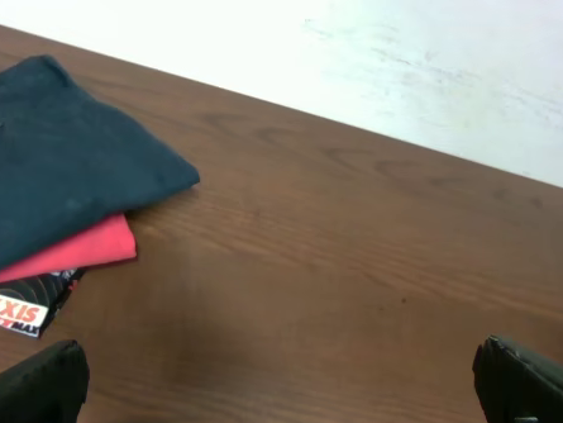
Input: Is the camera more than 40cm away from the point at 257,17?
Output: yes
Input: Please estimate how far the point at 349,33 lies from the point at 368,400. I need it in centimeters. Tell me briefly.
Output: Close to 51.9cm.
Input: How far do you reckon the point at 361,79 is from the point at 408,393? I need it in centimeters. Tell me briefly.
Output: Roughly 49.0cm.
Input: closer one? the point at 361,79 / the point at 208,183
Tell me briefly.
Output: Pretty sure it's the point at 208,183.
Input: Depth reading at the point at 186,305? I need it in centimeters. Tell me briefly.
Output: Close to 41.3cm.
